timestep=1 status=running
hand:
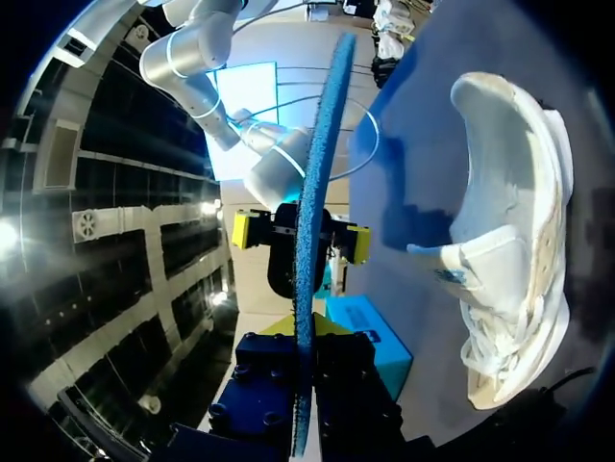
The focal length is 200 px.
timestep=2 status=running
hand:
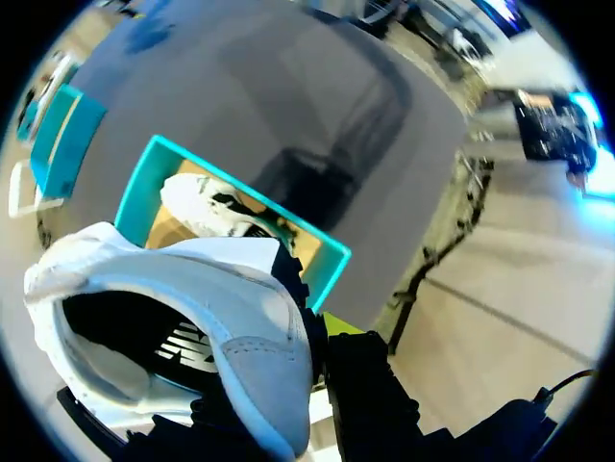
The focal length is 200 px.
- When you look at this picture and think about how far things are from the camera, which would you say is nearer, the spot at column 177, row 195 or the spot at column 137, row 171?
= spot at column 137, row 171
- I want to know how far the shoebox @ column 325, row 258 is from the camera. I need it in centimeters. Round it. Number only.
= 37
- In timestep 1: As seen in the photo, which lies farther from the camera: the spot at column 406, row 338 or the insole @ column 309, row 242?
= spot at column 406, row 338
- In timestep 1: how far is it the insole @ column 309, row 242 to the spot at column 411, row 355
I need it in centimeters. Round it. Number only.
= 40
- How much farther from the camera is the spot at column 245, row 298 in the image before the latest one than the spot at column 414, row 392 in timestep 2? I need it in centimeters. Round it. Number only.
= 176
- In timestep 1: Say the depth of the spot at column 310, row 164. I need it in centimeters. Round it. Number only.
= 6
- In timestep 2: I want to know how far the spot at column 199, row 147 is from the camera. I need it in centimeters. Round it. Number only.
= 37
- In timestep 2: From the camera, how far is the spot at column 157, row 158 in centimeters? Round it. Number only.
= 27
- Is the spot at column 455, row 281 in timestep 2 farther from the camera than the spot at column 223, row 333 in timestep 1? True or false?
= False
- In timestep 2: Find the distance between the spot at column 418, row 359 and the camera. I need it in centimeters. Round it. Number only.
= 104
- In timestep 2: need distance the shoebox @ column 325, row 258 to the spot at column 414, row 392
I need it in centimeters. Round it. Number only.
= 135
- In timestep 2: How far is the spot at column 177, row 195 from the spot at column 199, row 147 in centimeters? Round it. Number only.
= 14
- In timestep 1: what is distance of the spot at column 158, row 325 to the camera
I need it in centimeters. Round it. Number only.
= 293
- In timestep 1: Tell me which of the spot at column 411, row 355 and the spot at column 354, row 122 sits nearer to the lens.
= spot at column 411, row 355
